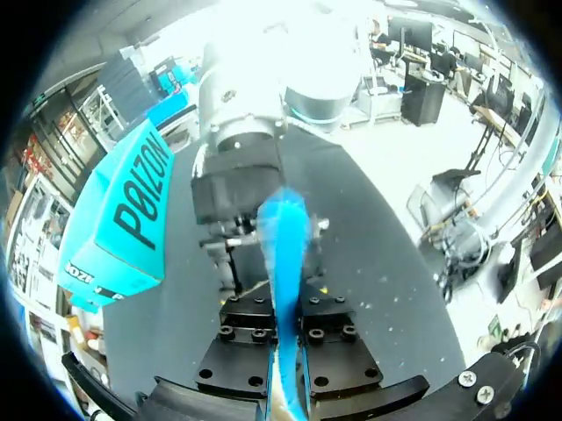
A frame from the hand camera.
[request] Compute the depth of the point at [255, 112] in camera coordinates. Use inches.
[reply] 5.6
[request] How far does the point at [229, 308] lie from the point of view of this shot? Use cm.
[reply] 7.8
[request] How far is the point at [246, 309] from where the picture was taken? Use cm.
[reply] 7.8
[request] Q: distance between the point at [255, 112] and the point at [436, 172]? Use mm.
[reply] 1622
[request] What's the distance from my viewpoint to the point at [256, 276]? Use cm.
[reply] 24.0
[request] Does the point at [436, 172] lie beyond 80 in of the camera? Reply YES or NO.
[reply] NO
